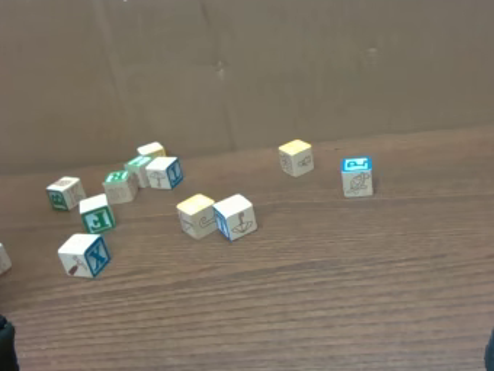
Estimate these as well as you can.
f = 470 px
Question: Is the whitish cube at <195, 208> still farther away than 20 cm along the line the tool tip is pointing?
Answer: Yes.

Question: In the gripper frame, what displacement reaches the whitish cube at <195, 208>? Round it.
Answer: Left: 7 cm / down: 16 cm / forward: 34 cm.

